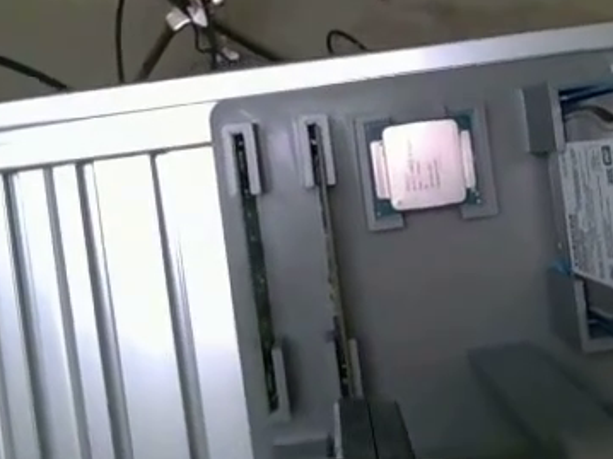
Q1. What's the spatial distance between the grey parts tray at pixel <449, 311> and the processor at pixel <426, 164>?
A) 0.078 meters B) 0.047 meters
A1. A) 0.078 meters

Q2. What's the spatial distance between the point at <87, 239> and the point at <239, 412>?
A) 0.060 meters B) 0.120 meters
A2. B) 0.120 meters

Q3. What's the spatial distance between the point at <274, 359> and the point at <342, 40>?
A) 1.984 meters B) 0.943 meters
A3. B) 0.943 meters

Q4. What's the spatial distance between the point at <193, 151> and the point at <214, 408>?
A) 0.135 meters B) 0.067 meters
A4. A) 0.135 meters

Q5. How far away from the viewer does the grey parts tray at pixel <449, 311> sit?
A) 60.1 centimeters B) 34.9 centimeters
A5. B) 34.9 centimeters

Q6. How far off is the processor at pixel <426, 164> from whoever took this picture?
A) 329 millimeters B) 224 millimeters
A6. A) 329 millimeters

